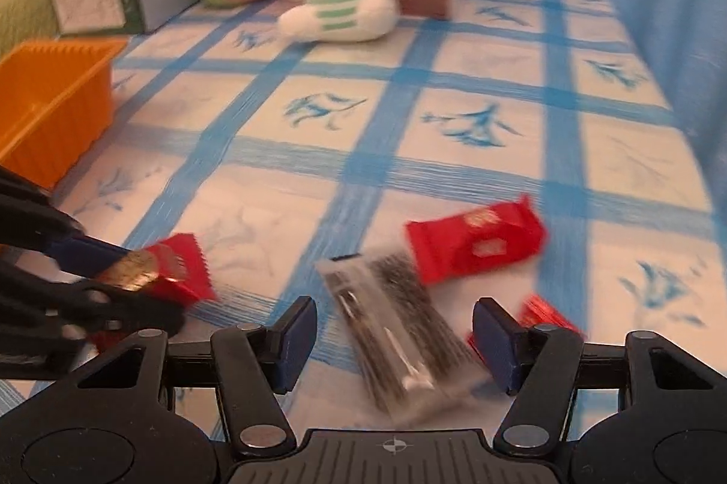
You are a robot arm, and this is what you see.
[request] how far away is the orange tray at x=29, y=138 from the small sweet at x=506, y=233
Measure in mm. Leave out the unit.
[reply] 308
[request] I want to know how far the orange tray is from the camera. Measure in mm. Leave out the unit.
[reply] 232
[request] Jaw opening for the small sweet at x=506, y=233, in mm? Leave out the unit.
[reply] 30
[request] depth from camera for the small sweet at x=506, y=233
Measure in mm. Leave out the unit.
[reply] 207
